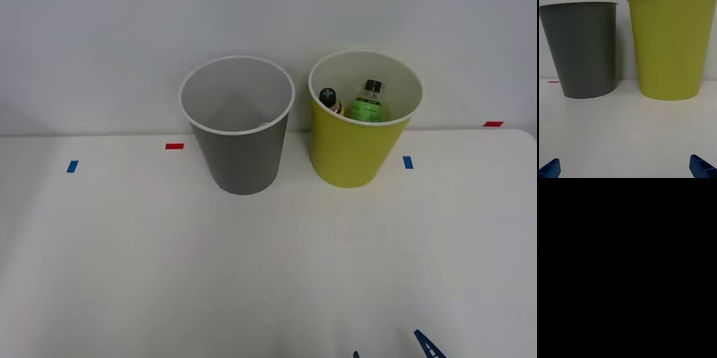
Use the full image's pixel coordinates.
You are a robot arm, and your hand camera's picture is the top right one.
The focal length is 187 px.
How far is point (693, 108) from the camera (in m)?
0.408
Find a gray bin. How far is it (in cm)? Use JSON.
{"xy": [583, 50], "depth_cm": 44.6}
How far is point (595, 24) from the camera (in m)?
0.428
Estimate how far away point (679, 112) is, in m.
0.396
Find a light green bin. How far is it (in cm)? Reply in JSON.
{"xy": [671, 45], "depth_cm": 39.3}
